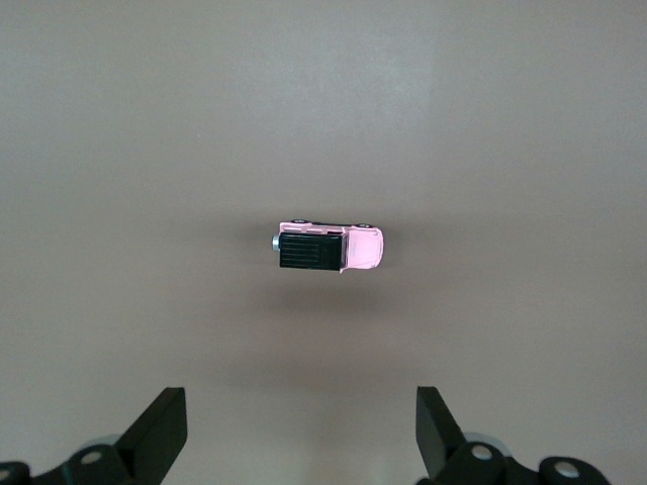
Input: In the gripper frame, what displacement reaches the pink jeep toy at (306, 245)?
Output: left by 0.4 inches; up by 1.6 inches; forward by 10.3 inches
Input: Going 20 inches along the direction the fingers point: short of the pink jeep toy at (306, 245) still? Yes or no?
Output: no
